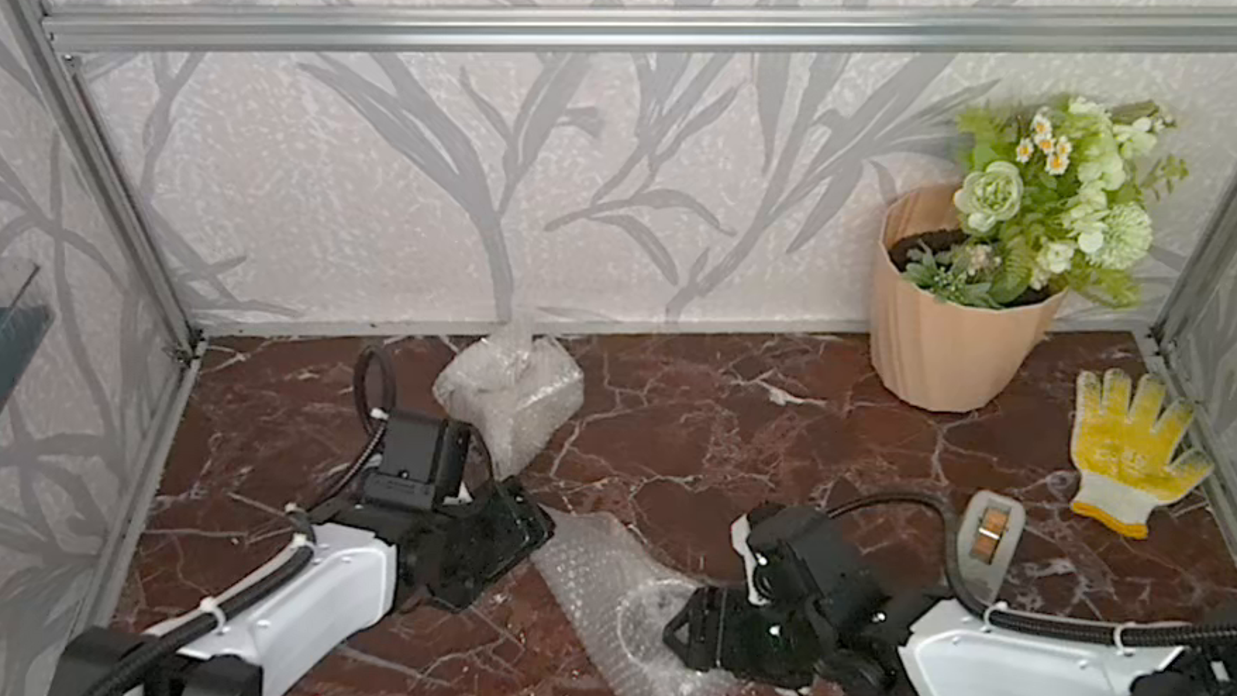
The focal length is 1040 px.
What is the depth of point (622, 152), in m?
1.089
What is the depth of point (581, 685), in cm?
94.8
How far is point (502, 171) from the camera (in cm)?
110.9
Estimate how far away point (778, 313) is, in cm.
126.5
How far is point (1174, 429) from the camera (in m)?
1.140
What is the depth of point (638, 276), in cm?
121.8
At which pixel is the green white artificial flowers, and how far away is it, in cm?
(1053, 197), 96.7 cm
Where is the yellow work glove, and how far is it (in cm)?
(1123, 451), 111.0 cm
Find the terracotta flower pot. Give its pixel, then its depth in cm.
(916, 330), 105.2 cm
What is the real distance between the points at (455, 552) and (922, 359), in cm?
55.0
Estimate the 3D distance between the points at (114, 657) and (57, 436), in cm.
65.8
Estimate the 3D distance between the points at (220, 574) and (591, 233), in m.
0.531
